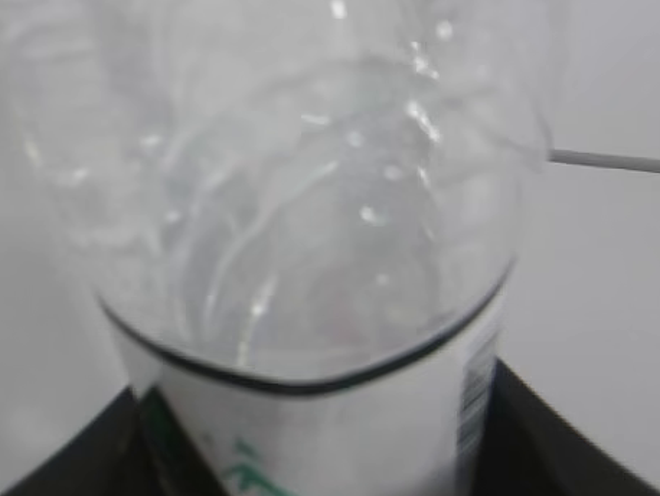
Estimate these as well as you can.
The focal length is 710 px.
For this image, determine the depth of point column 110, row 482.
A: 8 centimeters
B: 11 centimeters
A
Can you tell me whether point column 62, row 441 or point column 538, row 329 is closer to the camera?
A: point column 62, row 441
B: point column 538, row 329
A
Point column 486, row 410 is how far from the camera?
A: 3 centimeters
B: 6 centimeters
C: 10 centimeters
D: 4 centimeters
C
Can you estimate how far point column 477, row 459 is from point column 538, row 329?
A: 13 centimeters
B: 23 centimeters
B
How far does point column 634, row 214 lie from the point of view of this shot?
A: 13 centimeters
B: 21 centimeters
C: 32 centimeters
C
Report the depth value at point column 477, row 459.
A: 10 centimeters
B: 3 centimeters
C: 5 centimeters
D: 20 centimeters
A
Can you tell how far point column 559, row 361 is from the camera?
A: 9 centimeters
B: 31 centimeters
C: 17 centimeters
B
